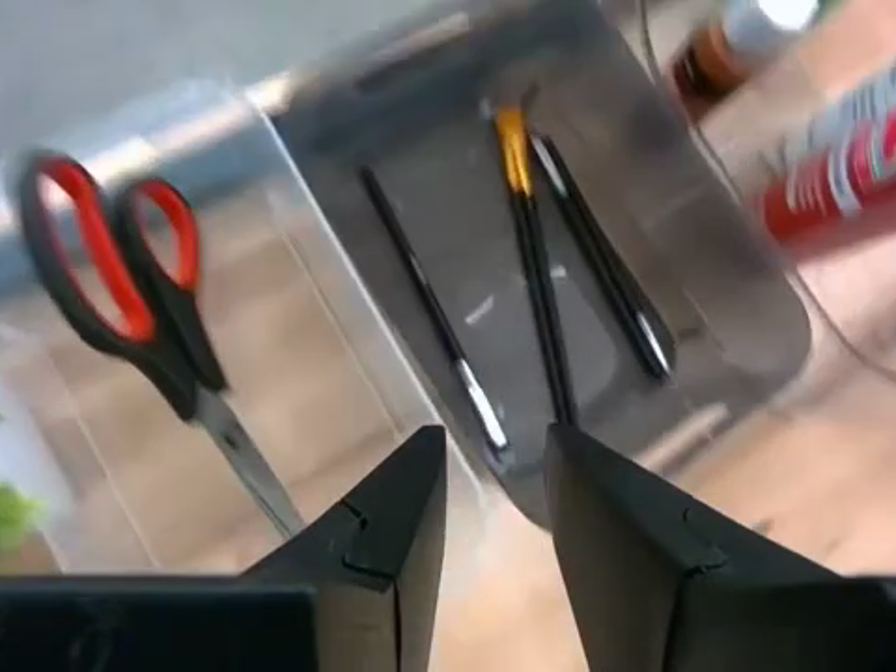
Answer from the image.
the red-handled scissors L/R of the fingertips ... Left
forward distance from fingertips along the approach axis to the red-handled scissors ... 10.4 cm
